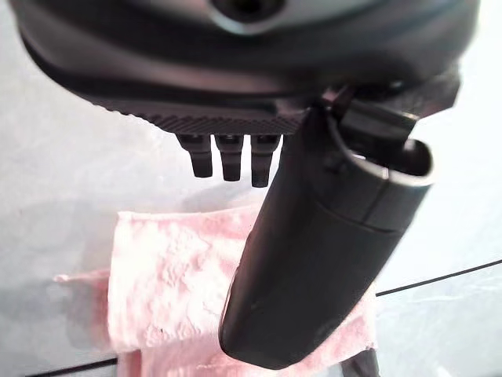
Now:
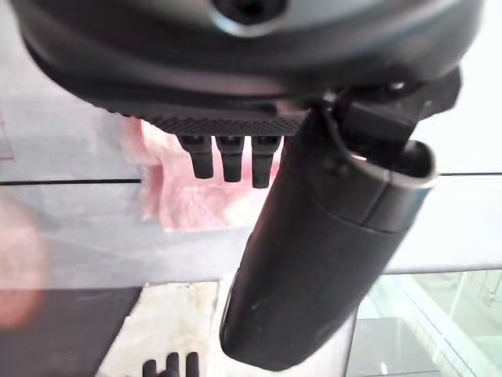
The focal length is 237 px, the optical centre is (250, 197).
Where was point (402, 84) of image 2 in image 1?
on the gripper
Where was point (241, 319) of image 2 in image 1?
on the gripper
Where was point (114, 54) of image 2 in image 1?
on the gripper
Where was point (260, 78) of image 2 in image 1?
on the gripper
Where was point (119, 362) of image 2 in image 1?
out of view
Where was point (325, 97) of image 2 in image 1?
on the gripper
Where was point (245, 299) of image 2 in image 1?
on the gripper
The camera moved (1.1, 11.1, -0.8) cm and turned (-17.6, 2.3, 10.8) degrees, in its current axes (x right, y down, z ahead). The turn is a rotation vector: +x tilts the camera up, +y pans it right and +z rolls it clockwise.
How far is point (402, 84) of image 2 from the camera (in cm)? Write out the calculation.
In image 1: it moves with the camera, so can't triangulate
Depth by eye ~ 5.2 cm
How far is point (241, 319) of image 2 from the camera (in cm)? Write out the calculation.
In image 1: it moves with the camera, so can't triangulate
Depth by eye ~ 8.0 cm
